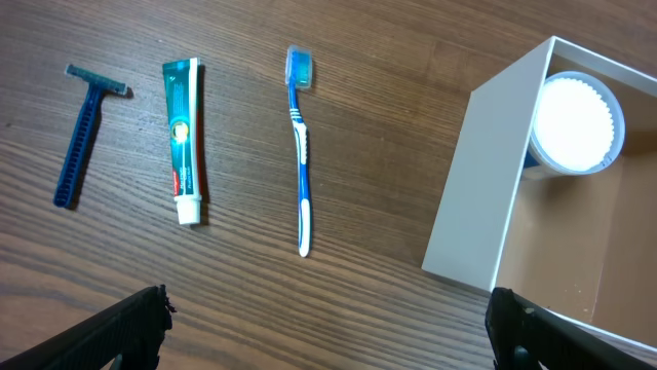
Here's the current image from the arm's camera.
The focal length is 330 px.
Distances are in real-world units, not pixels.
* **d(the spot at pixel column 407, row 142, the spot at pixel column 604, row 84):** 15 centimetres.
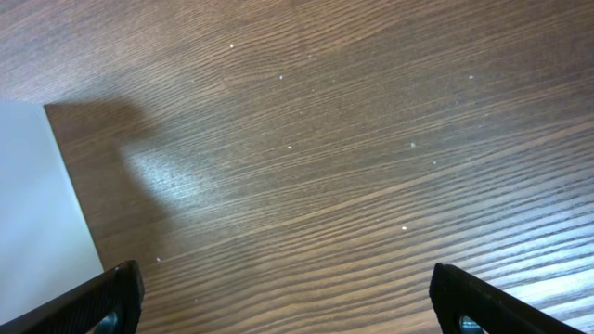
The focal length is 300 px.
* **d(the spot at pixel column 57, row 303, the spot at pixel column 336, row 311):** 23 centimetres.
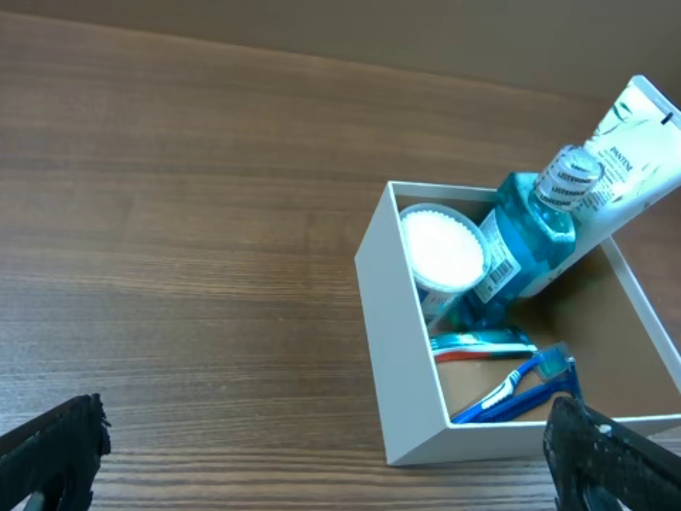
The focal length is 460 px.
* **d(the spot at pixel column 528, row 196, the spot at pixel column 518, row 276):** 6 centimetres.
